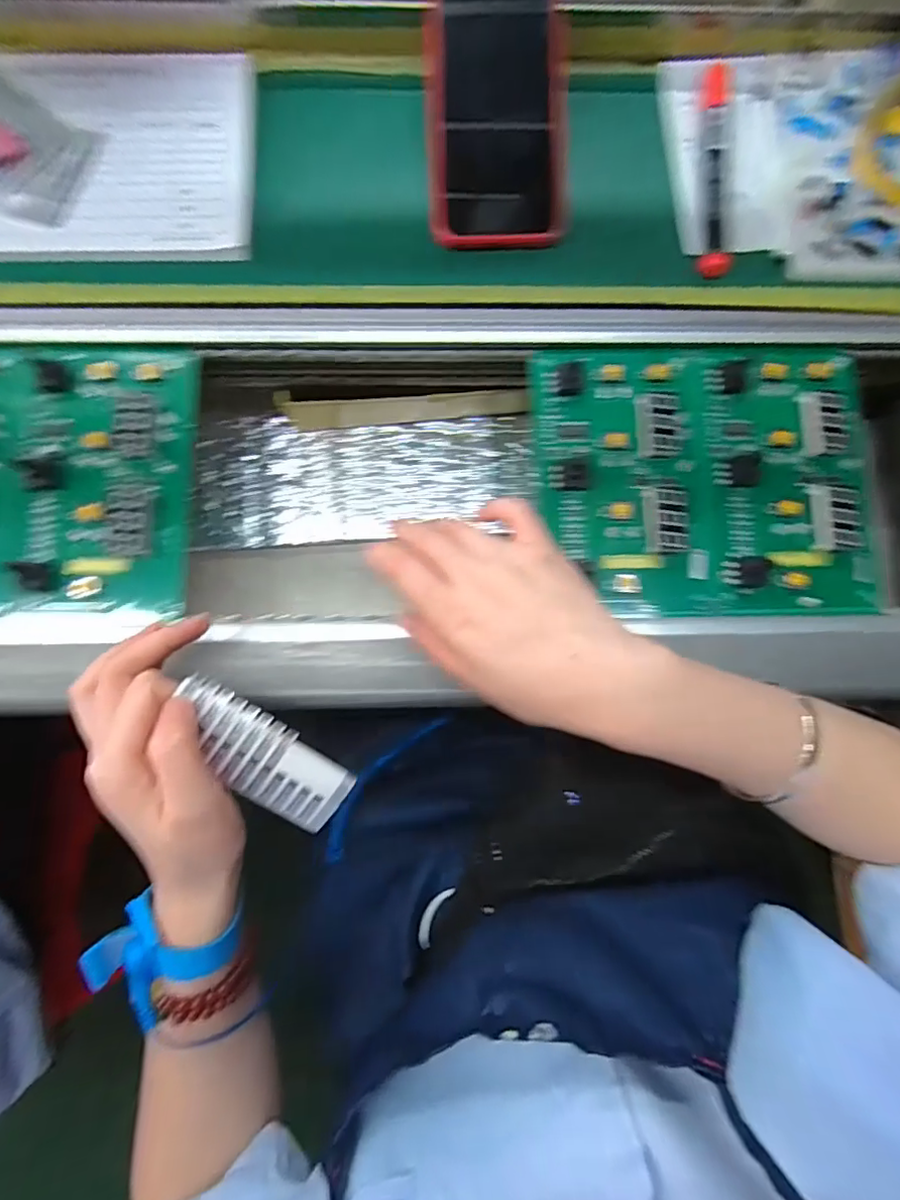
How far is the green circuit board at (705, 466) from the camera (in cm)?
33.5
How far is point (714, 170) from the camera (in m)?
0.337
